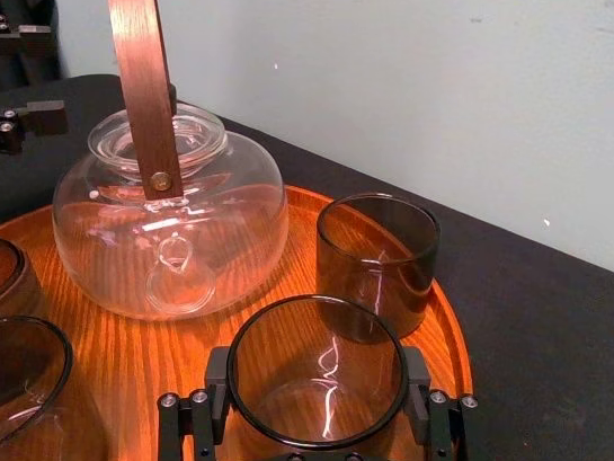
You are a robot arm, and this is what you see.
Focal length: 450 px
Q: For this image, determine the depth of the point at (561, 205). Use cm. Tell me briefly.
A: 32.2 cm.
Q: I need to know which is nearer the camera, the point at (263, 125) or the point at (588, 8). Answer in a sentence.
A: The point at (588, 8) is nearer.
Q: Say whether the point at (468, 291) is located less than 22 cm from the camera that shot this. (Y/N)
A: N
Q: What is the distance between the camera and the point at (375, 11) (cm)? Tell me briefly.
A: Roughly 36.2 cm.
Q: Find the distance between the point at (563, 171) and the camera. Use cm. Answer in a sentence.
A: I'd estimate 31.1 cm.
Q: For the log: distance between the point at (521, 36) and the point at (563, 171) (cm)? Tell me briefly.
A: Around 9.7 cm.
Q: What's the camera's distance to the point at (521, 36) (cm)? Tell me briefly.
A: Depth: 29.6 cm.
